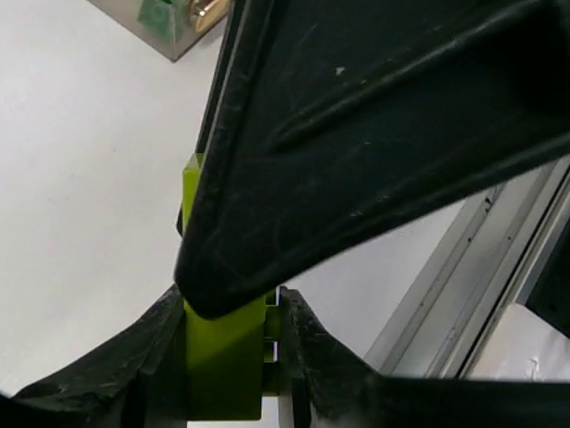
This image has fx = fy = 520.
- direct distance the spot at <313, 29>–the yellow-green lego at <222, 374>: 0.08 meters
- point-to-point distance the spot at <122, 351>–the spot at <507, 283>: 0.39 meters
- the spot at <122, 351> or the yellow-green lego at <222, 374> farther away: the yellow-green lego at <222, 374>
